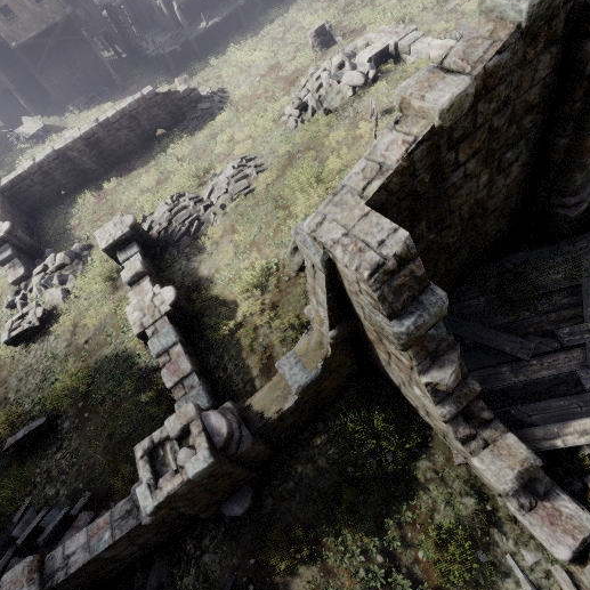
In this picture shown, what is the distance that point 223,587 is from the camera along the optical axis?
305 inches

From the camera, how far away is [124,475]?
9842mm

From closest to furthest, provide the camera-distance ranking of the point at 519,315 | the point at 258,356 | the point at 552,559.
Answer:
the point at 552,559 < the point at 519,315 < the point at 258,356

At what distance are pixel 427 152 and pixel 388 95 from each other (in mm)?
10770

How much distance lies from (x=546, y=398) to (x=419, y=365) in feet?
10.8

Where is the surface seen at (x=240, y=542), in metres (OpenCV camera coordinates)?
(-1.15, 5.12, 8.01)

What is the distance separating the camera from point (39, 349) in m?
13.7

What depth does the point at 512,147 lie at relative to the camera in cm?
597

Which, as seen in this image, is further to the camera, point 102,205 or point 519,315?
point 102,205

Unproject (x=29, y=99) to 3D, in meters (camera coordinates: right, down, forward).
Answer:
(-26.29, -19.33, 34.42)

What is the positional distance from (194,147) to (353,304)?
57.0 feet

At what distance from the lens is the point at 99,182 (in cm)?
2068

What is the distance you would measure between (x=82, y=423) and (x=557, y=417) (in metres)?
12.1

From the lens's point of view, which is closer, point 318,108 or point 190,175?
point 318,108

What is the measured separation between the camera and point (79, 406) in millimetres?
11715

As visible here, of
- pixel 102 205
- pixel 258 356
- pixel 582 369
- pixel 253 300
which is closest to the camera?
pixel 582 369

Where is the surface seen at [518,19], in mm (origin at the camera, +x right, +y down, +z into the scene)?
(2712, -3342, 4218)

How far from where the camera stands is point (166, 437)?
7.07m

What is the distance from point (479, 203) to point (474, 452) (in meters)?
4.24

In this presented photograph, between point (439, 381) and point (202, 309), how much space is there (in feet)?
28.5

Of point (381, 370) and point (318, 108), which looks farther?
point (318, 108)

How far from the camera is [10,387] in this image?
1293cm

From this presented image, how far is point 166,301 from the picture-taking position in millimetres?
11072
